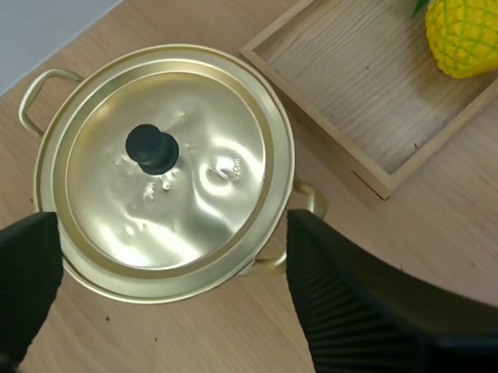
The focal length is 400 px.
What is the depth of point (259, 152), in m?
0.245
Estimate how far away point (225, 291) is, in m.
0.284
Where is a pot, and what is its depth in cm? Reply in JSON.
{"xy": [46, 192], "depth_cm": 25.8}
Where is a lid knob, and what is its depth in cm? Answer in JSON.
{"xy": [151, 148], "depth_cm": 22.7}
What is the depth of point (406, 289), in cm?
6.9
